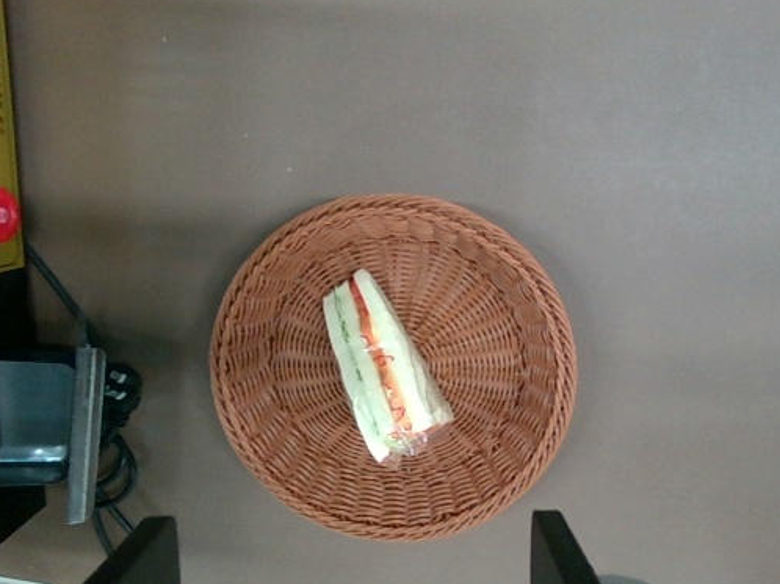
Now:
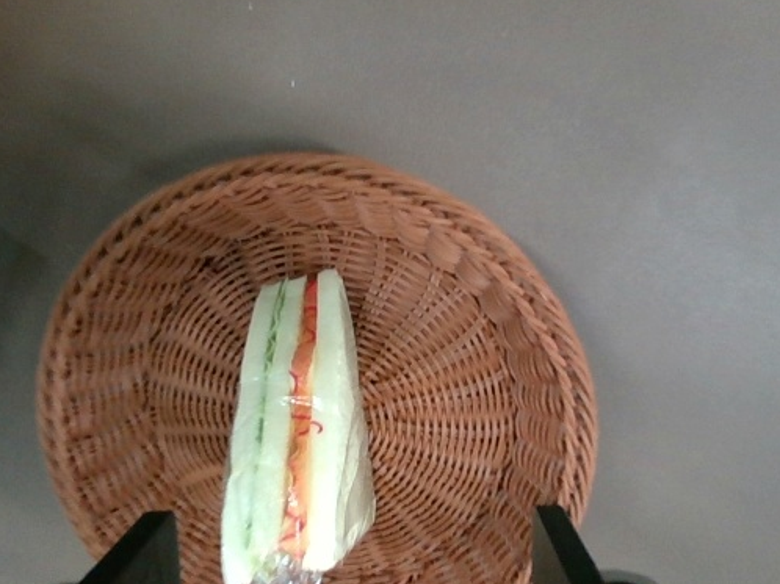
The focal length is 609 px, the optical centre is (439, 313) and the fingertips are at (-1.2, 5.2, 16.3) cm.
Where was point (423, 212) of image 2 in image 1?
[398, 210]
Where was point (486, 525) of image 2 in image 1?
[526, 392]
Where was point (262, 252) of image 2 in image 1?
[314, 279]
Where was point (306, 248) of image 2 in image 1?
[339, 264]
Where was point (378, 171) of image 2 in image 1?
[361, 199]
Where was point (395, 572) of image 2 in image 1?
[482, 449]
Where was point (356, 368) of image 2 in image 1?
[400, 323]
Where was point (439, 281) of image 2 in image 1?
[428, 249]
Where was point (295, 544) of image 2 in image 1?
[403, 421]
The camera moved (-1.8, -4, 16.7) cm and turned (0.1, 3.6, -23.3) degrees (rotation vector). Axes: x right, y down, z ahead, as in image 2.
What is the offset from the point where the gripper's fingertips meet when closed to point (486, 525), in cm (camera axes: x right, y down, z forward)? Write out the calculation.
In image 1: (526, 392)
Lens distortion: small
With the camera's turn undone = (526, 392) rotated by (-0.1, -3.6, 23.3) degrees = (450, 413)
Disparity in y = 413 − 525 = -112 px
Pixels from centre = 413 − 313 = 100 px
Depth = (focal length × move down − pixels from centre × move ahead) / disparity = (609 × (-4) − 100 × 16.7) / (-112) = (-2436 − 1670) / (-112) = -4106 / (-112) = 36.7 cm
Right of the camera = (x − centre x) × depth / focal length = (486 − 439) × 36.7 / 609 = 2.8 cm
Down from the camera = (y − centre y) × depth / focal length = (525 − 313) × 36.7 / 609 = 12.8 cm
From the fingertips = (right, down, depth) − fingertips = (2.8, 12.8, 36.7) − (-1.2, 5.2, 16.3) = (4.0, 7.6, 20.4) cm
Between the fingers? no
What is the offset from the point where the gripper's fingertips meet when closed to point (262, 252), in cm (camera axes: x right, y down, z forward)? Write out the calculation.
In image 1: (314, 279)
Lens distortion: small
With the camera's turn undone = (314, 279) rotated by (-0.1, -3.6, 23.3) degrees = (299, 225)
Disparity in x = 299 − 262 = 37 px
Pixels from centre = 299 − 439 = -140 px
Depth = (focal length × move right − pixels from centre × move ahead) / disparity = (609 × (-1.8) − (-140) × 16.7) / 37 = (-1096.2 − (-2338)) / 37 = 1241.8 / 37 = 33.6 cm
Right of the camera = (x − centre x) × depth / focal length = (262 − 439) × 33.6 / 609 = -9.8 cm
Down from the camera = (y − centre y) × depth / focal length = (252 − 313) × 33.6 / 609 = -3.4 cm
From the fingertips = (right, down, depth) − fingertips = (-9.8, -3.4, 33.6) − (-1.2, 5.2, 16.3) = (-8.6, -8.6, 17.3) cm
Between the fingers? no
